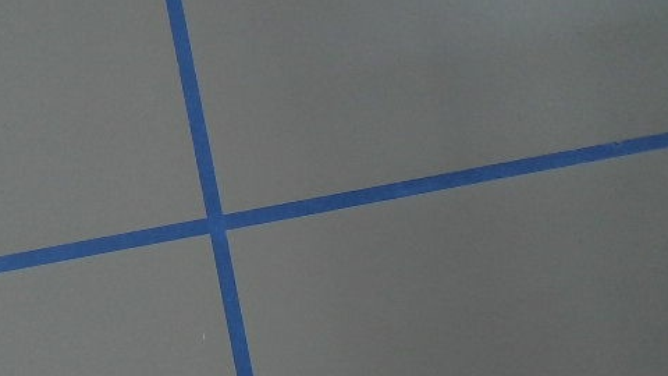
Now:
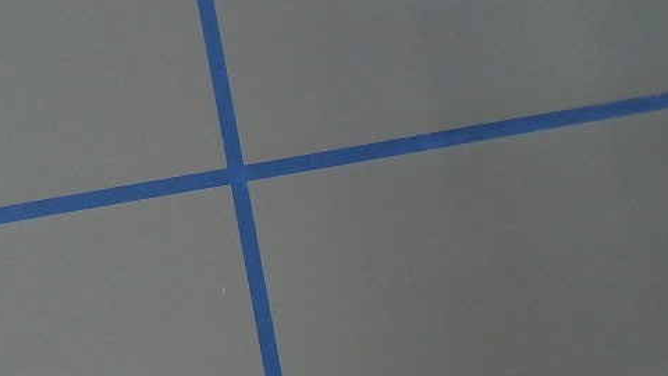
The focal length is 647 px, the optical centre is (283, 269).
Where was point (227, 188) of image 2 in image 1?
[206, 237]
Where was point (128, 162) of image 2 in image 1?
[111, 213]
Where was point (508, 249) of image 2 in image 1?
[480, 293]
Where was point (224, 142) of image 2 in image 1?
[204, 193]
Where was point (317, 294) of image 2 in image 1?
[295, 339]
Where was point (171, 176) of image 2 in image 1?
[153, 226]
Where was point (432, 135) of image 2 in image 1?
[404, 183]
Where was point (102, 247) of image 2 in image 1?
[86, 296]
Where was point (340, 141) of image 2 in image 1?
[315, 190]
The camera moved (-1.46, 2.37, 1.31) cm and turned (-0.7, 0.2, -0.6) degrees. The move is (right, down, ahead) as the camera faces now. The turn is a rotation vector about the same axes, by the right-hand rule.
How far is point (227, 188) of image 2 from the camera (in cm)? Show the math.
In image 1: (206, 237)
Lens distortion: small
With the camera's turn undone = (206, 237) rotated by (0.7, -0.2, 0.6) degrees = (204, 228)
Shift in y = 228 - 188 = 40 px
Pixels from centre = 228 - 269 = -41 px
Depth = (focal length × move down - pixels from centre × move ahead) / shift = (647 × 2.37 - (-41) × 1.31) / 40 = (1533.39 - (-53.71)) / 40 = 1587.1 / 40 = 39.7 cm
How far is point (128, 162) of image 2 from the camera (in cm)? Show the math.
In image 1: (111, 213)
Lens distortion: small
With the camera's turn undone = (111, 213) rotated by (0.7, -0.2, 0.6) degrees = (109, 203)
Shift in y = 203 - 162 = 41 px
Pixels from centre = 203 - 269 = -66 px
Depth = (focal length × move down - pixels from centre × move ahead) / shift = (647 × 2.37 - (-66) × 1.31) / 41 = (1533.39 - (-86.46)) / 41 = 1619.85 / 41 = 39.5 cm
